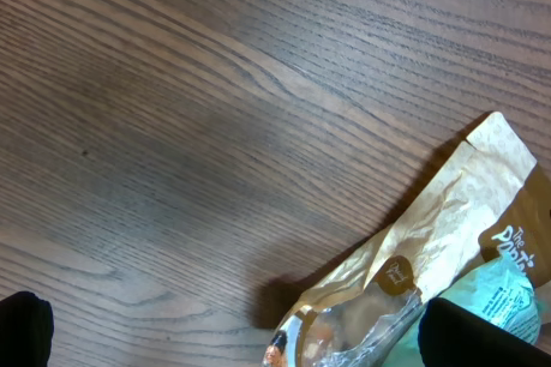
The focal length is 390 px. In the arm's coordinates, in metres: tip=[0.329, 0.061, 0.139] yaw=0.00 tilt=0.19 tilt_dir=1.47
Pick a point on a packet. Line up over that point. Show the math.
Packet: at (487, 211)
Where the gripper would land: (224, 169)
Gap right in the image: about 0.152 m
Gap up in the image: about -0.018 m
Image right, in the arm's axes = (cos(yaw), sin(yaw)) = (cos(0.00), sin(0.00)) = (1.000, 0.000)
Image up, in the arm's axes = (-sin(yaw), cos(yaw)) = (0.000, 1.000)
Move = gap right * image right + gap up * image up = 0.152 * (1.000, 0.000) + (-0.018) * (0.000, 1.000) = (0.152, -0.018) m
Target = tip + move = (0.329, 0.061) + (0.152, -0.018) = (0.481, 0.043) m
Distance to move = sqrt(0.152^2 + (-0.018)^2) = 0.153 m
Lined up before moving (within 0.02 m)? 0.153 >= 0.02, so no
